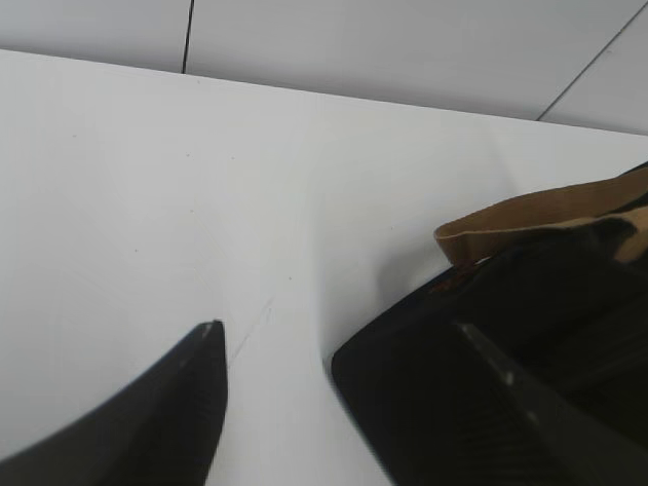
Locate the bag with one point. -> x=572, y=294
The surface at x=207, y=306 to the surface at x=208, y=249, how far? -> 3.8 centimetres
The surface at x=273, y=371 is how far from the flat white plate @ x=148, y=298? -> can't see any flat white plate
